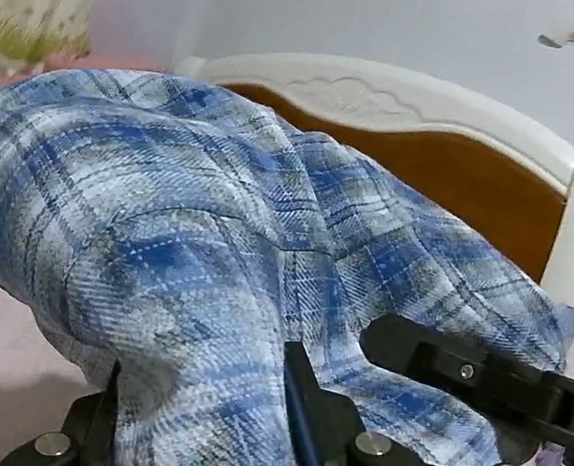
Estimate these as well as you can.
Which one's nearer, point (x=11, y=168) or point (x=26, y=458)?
Point (x=26, y=458).
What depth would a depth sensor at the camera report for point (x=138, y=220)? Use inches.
I'd estimate 4.0 inches.
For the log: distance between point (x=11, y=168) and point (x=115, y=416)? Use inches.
It's about 3.1 inches.
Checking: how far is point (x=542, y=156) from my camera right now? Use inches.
It's 39.3 inches away.
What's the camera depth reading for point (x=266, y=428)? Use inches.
Close to 3.1 inches.
